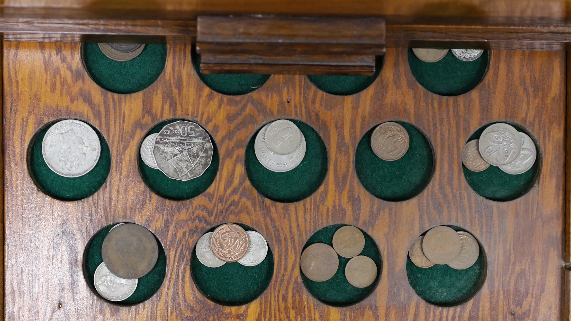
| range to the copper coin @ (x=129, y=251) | 12.5 inches |
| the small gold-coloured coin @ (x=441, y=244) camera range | 12.7 inches |
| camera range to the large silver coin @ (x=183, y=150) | 12.5 inches |
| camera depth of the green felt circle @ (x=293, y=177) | 12.9 inches |
